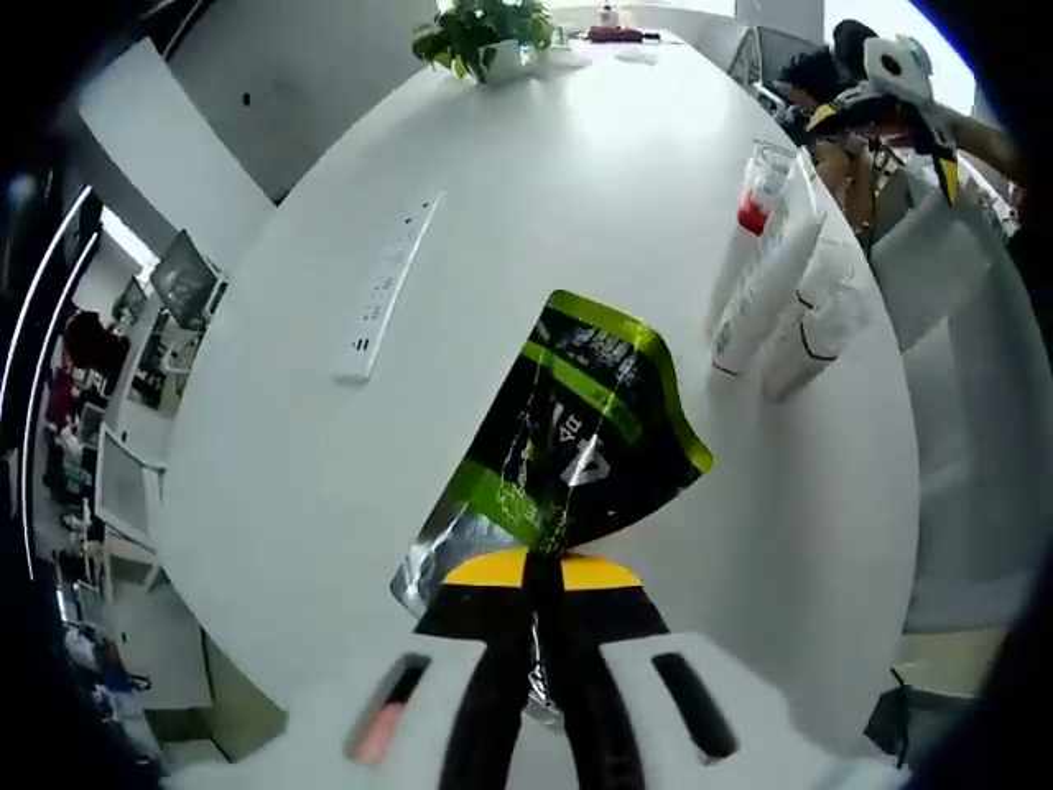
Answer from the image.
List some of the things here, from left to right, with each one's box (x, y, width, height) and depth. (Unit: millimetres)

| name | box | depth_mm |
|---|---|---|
| white power strip | [334, 194, 109, 189] | 370 |
| red object | [737, 191, 31, 44] | 166 |
| white plastic tube | [762, 285, 107, 115] | 139 |

